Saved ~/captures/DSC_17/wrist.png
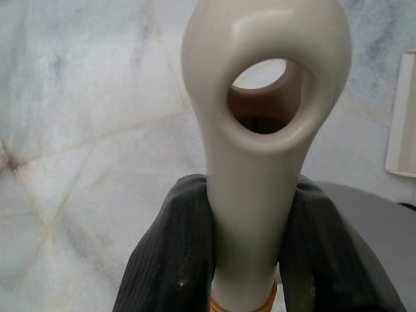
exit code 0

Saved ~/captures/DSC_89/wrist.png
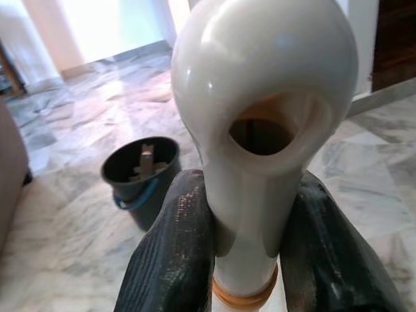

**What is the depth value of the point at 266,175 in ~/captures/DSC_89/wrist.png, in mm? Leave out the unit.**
64

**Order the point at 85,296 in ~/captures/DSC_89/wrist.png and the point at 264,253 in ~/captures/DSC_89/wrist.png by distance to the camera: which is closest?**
point at 264,253 in ~/captures/DSC_89/wrist.png

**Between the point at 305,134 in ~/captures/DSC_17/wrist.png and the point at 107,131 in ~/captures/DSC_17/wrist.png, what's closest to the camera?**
point at 305,134 in ~/captures/DSC_17/wrist.png

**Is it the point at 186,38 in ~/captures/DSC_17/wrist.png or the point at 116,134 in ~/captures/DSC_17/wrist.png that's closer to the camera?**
point at 186,38 in ~/captures/DSC_17/wrist.png

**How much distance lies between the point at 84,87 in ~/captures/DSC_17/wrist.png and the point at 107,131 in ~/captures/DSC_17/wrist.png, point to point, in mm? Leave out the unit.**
97

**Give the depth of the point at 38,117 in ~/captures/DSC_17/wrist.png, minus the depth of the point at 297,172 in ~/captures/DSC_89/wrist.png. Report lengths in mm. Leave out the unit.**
590

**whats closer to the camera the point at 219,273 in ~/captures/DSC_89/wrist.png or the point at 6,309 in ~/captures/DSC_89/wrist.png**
point at 219,273 in ~/captures/DSC_89/wrist.png

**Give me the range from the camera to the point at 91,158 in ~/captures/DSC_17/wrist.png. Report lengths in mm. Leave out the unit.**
656

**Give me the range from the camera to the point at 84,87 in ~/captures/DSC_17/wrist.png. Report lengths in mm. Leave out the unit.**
654

